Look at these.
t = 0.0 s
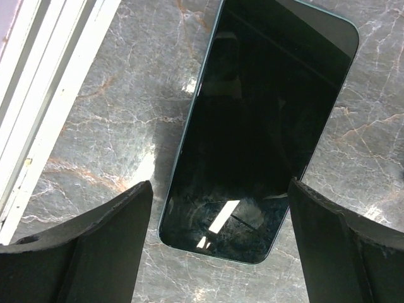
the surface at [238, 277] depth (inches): 7.2
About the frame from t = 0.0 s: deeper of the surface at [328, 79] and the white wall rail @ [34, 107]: white wall rail @ [34, 107]
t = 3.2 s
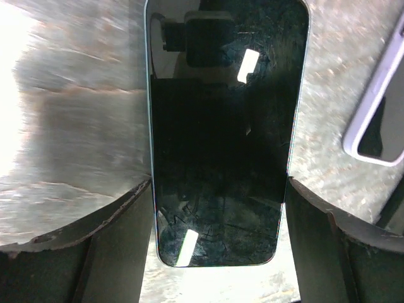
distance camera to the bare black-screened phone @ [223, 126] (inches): 5.1
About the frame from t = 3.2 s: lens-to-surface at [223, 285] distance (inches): 8.6
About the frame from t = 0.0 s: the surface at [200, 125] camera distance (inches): 5.7
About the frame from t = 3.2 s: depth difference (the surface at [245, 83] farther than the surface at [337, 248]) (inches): 1.8
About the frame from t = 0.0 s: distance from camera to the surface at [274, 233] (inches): 6.5
